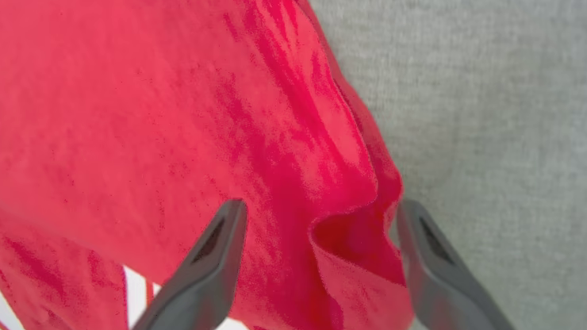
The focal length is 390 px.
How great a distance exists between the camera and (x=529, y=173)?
13.8cm

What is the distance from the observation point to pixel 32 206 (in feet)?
0.572

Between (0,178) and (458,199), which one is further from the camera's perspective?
(0,178)

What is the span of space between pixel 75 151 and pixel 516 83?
0.583 feet

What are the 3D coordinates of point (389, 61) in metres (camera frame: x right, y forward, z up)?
(0.035, 0.145, 0.038)

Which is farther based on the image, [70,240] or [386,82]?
[70,240]

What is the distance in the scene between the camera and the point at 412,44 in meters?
0.143

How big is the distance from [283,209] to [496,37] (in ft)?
0.330

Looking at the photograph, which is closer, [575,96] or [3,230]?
[575,96]

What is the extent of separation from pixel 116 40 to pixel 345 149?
0.337 feet

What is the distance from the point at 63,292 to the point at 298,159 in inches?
5.08

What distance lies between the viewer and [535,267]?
140 mm

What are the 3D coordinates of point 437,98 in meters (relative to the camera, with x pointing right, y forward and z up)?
(0.053, 0.142, 0.024)

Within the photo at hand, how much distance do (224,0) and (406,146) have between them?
3.52 inches

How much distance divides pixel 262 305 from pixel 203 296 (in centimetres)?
7.9

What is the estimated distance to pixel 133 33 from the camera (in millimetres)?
161

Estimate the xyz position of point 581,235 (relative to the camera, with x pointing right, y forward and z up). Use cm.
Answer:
(10.7, 13.6, -2.6)

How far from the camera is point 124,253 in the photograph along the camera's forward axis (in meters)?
0.170

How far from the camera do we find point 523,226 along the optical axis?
14.0 cm

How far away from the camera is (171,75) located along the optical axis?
159mm

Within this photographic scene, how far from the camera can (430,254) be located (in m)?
0.085
